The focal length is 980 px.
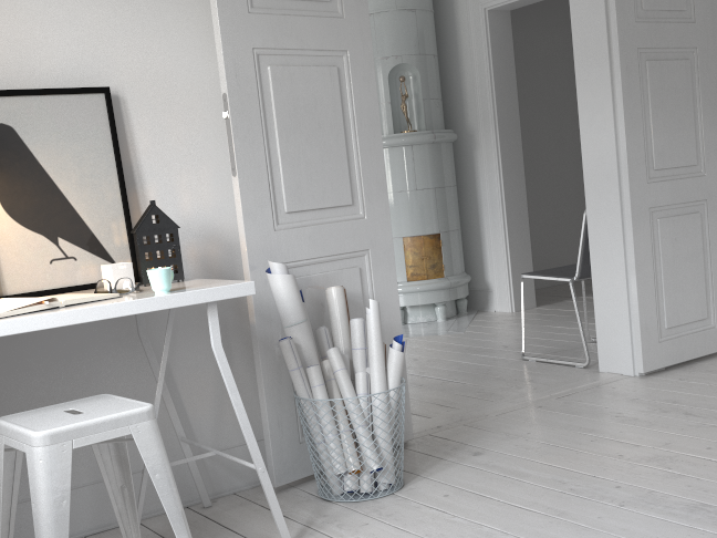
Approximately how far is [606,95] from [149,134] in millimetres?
2189

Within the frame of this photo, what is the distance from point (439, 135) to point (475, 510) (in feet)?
14.0

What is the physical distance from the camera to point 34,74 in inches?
120

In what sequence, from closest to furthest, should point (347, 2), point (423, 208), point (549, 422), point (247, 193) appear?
1. point (247, 193)
2. point (347, 2)
3. point (549, 422)
4. point (423, 208)

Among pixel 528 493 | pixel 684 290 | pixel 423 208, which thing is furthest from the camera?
pixel 423 208

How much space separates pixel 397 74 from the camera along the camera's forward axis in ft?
22.7

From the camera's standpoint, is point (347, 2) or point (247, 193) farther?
point (347, 2)

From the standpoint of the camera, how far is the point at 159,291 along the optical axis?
2615mm

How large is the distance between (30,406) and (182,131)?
1.01m

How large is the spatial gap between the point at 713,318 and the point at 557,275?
0.80 m

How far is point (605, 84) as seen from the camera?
14.5 ft

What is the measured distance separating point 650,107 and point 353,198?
5.48 ft

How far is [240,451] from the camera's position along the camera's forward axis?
342 cm

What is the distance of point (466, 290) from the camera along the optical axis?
279 inches

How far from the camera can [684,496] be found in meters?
2.84

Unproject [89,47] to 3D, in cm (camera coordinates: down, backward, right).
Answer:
(-69, -313, -84)

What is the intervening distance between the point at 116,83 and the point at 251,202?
0.56 m

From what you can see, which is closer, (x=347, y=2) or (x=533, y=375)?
(x=347, y=2)

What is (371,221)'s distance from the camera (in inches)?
142

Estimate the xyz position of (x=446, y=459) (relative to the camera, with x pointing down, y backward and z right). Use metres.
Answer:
(0.69, -3.51, 0.32)

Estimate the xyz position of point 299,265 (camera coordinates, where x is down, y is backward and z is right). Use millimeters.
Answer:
(-13, -3398, -203)

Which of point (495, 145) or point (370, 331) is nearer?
point (370, 331)

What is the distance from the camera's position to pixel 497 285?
712 cm
